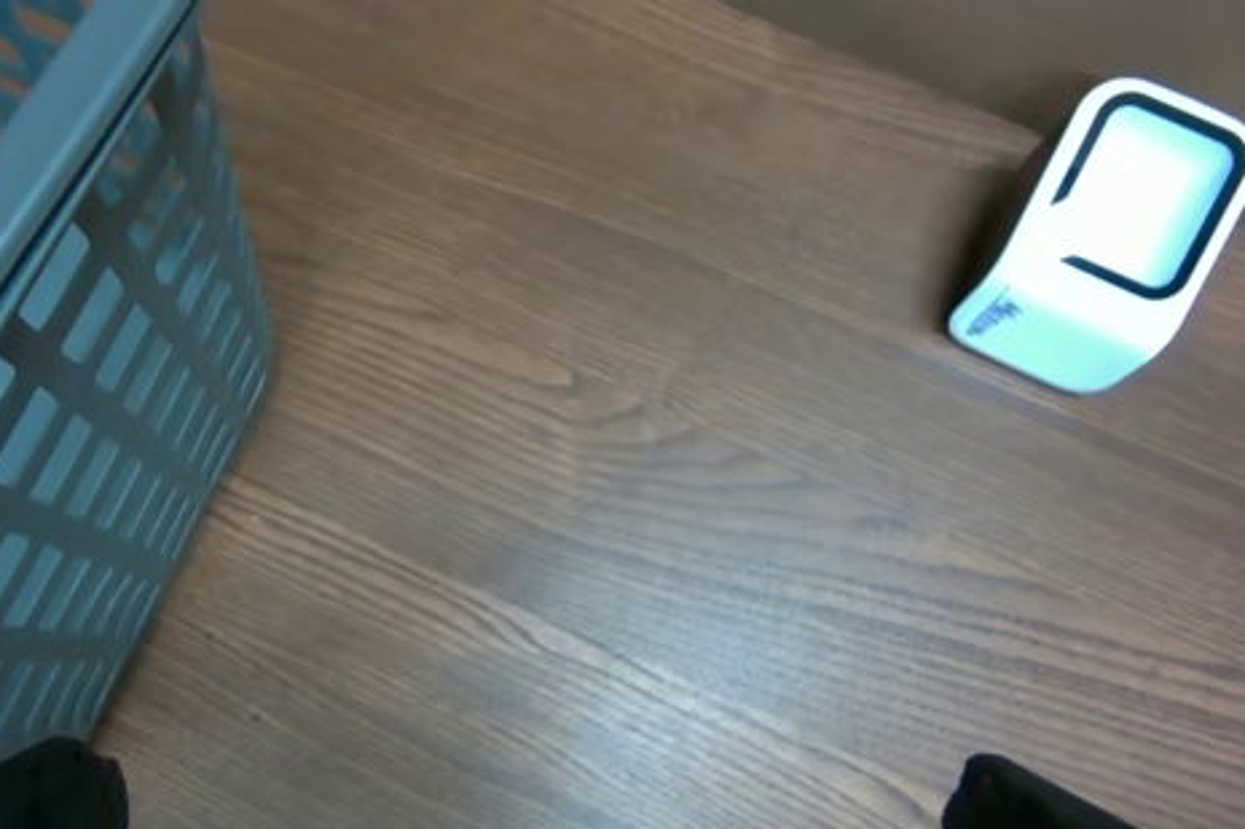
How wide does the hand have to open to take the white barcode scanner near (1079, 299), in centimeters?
About 8.9 cm

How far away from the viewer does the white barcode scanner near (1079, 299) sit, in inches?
About 16.1 in

